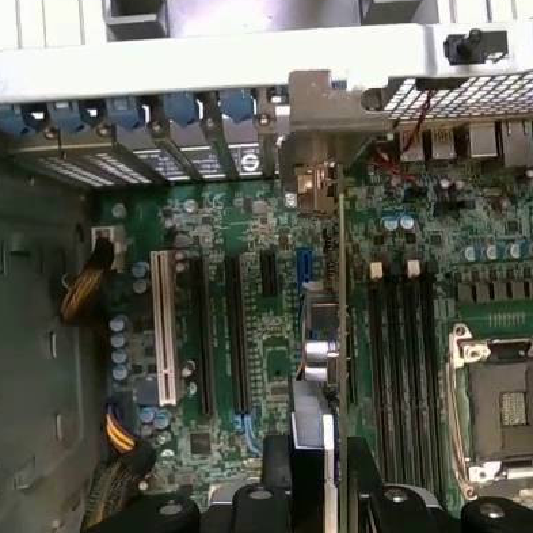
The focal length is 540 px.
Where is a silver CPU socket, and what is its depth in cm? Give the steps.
Position in the image: (516, 403)
Endpoints: (509, 337), (519, 479)
Apparent size = √((519 − 509)² + (479 − 337)²) = 142 px
Actual size ≈ 8.1 cm
Distance from the camera = focal length × actual size / apparent size = 540 × 8.1 / 142 = 30.8 cm
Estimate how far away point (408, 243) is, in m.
0.31
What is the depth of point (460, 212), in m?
0.31
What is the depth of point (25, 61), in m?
0.16
